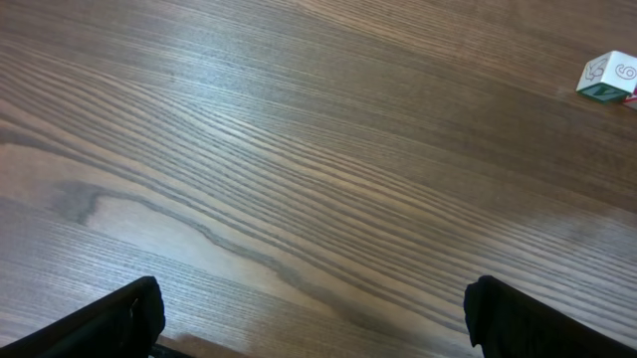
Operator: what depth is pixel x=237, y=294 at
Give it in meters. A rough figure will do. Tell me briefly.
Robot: The z-distance from the camera to pixel x=237, y=294 is 0.32 metres.
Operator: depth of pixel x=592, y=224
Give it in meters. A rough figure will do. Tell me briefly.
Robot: The estimated depth of pixel x=592, y=224 from the camera is 0.30 metres.
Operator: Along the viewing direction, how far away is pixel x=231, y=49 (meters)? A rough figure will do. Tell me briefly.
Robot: The distance from the camera to pixel x=231, y=49 is 0.32 metres.
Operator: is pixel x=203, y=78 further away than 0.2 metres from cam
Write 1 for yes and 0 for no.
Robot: 1
